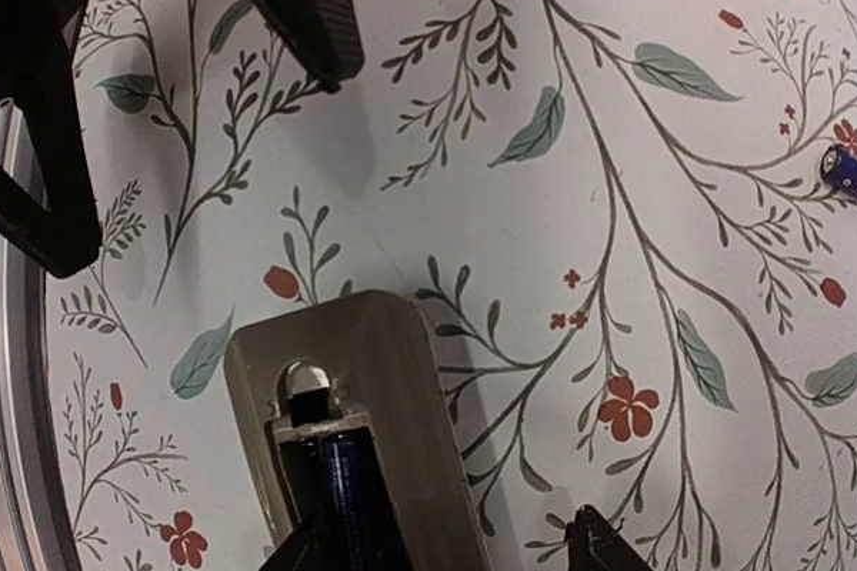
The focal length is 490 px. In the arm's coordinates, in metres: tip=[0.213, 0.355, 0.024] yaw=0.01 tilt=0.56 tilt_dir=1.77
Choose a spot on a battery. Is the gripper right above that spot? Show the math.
Battery: at (849, 174)
Where the gripper would land: (449, 531)
Offset right in the picture ≈ 0.108 m
Offset up in the picture ≈ 0.078 m
Picture right, in the arm's axes = (cos(yaw), sin(yaw)) = (cos(0.01), sin(0.01)) = (1.000, 0.010)
Picture up, in the arm's axes = (-sin(yaw), cos(yaw)) = (-0.010, 1.000)
Move = offset right × picture right + offset up × picture up = 0.108 × (1.000, 0.010) + 0.078 × (-0.010, 1.000) = (0.107, 0.079) m
New position = tip + move = (0.213, 0.355) + (0.107, 0.079) = (0.320, 0.434) m
Distance to move = √(0.107² + 0.079²) = 0.133 m
Lined up (within 0.02 m)? 0.133 ≥ 0.02, so no
